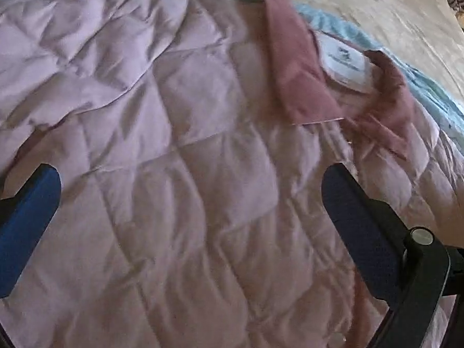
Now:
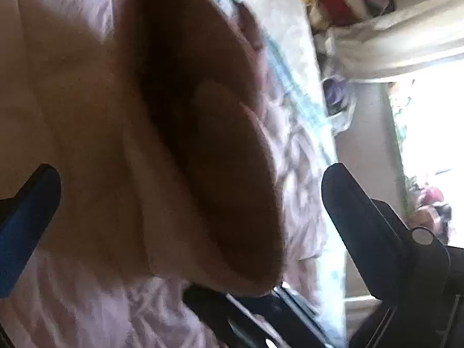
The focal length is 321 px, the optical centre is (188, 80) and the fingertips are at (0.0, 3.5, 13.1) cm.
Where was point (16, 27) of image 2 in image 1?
[161, 114]
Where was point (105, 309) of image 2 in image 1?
[220, 311]
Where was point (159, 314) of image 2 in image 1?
[279, 332]
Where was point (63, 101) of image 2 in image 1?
[204, 162]
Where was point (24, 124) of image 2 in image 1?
[174, 182]
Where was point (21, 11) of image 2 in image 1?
[163, 102]
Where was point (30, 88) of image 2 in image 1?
[177, 156]
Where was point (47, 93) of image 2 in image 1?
[191, 159]
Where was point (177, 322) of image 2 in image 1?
[296, 342]
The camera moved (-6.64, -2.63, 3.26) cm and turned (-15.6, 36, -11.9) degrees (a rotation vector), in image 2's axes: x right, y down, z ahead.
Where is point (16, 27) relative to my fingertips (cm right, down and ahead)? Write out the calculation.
In image 1: (161, 114)
Lens distortion: too large to triangulate
Depth by eye ≈ 14.0 cm
Right of the camera ≈ -8.5 cm
Down from the camera ≈ -2.6 cm
From the fingertips = (right, down, depth) - fingertips = (-8.5, -2.6, 14.0) - (0.0, 3.5, 13.1) = (-8.5, -6.1, 0.9) cm
Is that point where the fingertips would close? no
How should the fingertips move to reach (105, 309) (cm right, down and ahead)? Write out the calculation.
In image 1: (220, 311)
Lens distortion: too large to triangulate
Depth by eye ≈ 12.6 cm
Right of the camera ≈ -4.1 cm
Down from the camera ≈ 11.4 cm
From the fingertips = (right, down, depth) - fingertips = (-4.1, 11.4, 12.6) - (0.0, 3.5, 13.1) = (-4.1, 7.9, -0.5) cm
Is that point where the fingertips would close? no
